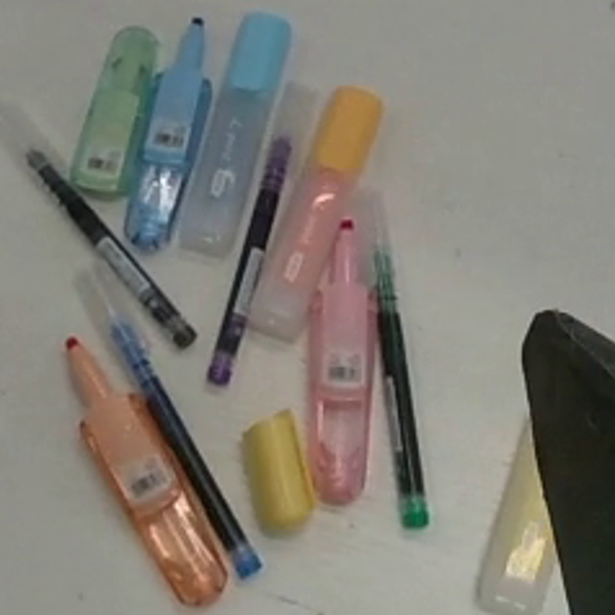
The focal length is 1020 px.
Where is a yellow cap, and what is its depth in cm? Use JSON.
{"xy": [280, 479], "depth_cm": 37.8}
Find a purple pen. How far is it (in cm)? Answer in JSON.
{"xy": [298, 104], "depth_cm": 46.4}
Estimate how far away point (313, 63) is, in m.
0.473
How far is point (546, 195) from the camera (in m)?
0.447
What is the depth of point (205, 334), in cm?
42.0
